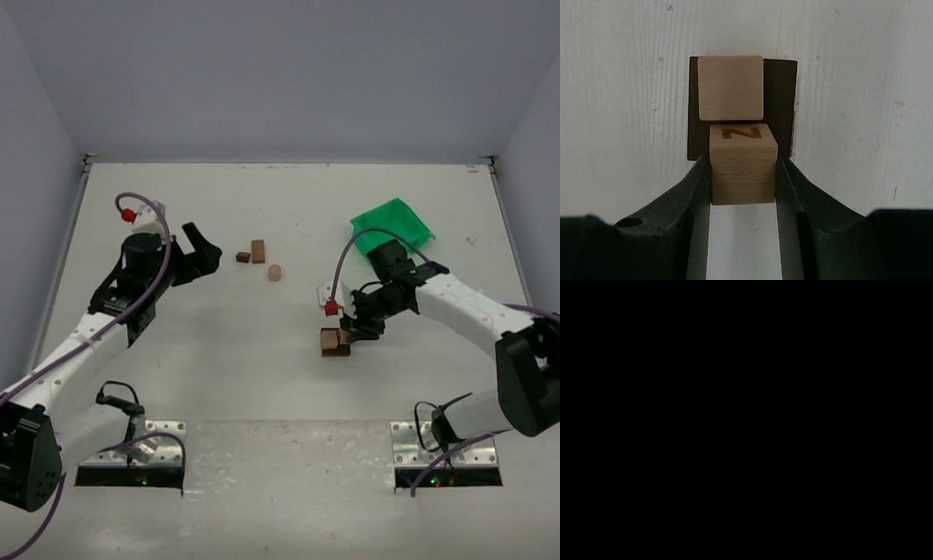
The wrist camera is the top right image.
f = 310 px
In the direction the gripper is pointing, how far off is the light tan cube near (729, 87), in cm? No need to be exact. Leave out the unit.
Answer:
2
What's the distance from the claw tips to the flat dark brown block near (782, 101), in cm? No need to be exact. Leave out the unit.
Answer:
4
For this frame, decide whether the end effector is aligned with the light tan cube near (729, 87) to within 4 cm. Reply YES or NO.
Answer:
YES.
